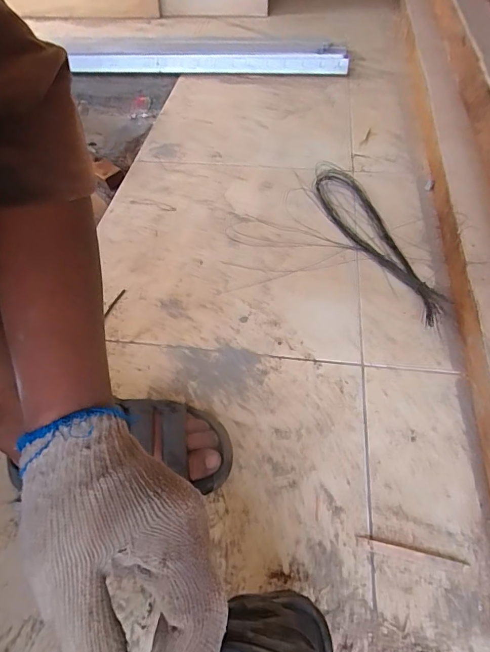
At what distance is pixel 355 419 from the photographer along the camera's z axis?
0.517 meters

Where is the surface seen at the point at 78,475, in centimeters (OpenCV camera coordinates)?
(-8.5, 7.6, 20.2)

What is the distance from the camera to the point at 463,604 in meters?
0.396

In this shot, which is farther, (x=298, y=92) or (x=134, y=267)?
(x=298, y=92)

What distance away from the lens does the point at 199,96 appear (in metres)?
1.109

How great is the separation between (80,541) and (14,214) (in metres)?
0.178

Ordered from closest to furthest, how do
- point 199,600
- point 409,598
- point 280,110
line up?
point 199,600, point 409,598, point 280,110

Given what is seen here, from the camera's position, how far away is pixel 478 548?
0.423 metres

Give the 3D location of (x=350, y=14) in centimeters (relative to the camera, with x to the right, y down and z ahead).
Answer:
(38.8, -114.5, 145.7)

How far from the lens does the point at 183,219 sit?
0.785 meters

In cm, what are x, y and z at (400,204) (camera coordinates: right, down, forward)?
(31.5, -24.6, 80.5)

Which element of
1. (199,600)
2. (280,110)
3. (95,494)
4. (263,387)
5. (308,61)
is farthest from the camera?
(308,61)

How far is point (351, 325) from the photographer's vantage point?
1.989 feet

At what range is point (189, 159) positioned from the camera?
36.06 inches

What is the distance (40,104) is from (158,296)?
0.451m

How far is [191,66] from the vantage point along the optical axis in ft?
3.868

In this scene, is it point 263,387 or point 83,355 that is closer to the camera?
point 83,355

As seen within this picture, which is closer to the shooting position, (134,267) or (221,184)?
(134,267)

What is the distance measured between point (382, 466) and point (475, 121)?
0.708 meters

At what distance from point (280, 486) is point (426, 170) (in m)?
0.724

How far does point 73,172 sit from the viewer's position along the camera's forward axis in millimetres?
245

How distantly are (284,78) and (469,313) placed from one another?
3.101 feet

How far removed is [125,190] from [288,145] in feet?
1.265
